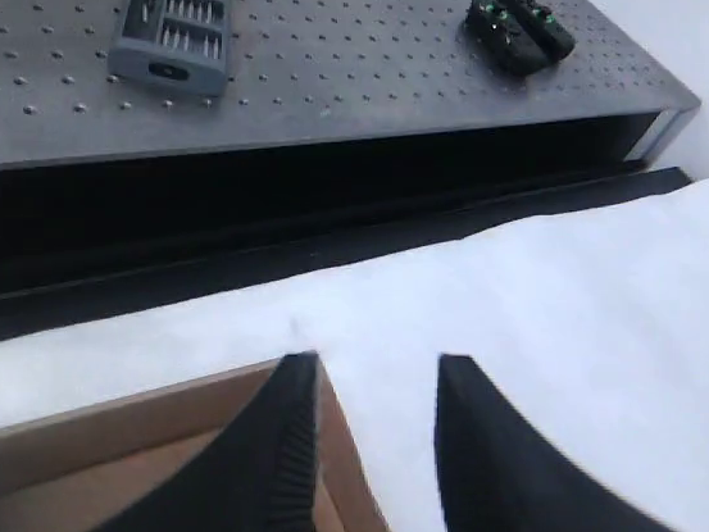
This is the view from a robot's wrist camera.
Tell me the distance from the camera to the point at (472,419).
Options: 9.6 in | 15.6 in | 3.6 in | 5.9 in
3.6 in
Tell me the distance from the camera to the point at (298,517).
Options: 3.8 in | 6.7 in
3.8 in
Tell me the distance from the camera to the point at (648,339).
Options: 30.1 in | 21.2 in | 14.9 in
14.9 in
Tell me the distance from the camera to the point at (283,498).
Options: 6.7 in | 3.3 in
3.3 in
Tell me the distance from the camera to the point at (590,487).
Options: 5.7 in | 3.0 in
3.0 in
